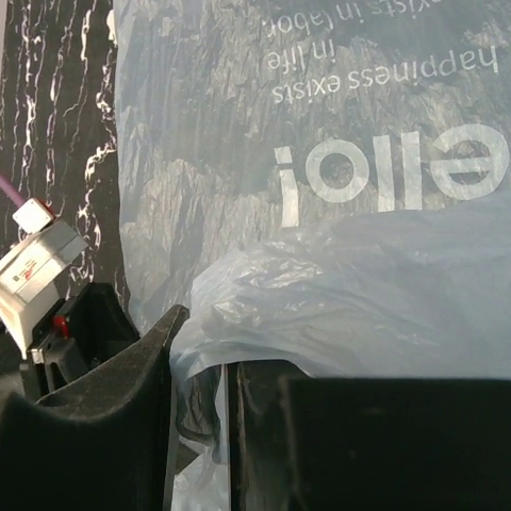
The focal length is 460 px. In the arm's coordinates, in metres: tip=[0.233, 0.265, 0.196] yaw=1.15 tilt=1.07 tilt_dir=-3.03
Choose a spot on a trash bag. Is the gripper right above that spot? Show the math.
Trash bag: pixel (494, 287)
Going straight down, the gripper lands at: (407, 284)
Offset right in the image ≈ 0.057 m
Offset up in the image ≈ 0.004 m
Image right, in the arm's axes = (cos(yaw), sin(yaw)) = (cos(1.15), sin(1.15)) = (0.408, 0.913)
Image up, in the arm's axes = (-sin(yaw), cos(yaw)) = (-0.913, 0.408)
Move = offset right · image right + offset up · image up = 0.057 · (0.408, 0.913) + 0.004 · (-0.913, 0.408) = (0.020, 0.054) m
Goal = tip + move = (0.233, 0.265) + (0.020, 0.054) = (0.253, 0.319) m
Distance to move = √(0.020² + 0.054²) = 0.058 m
Lined up (within 0.02 m)? 0.058 ≥ 0.02, so no
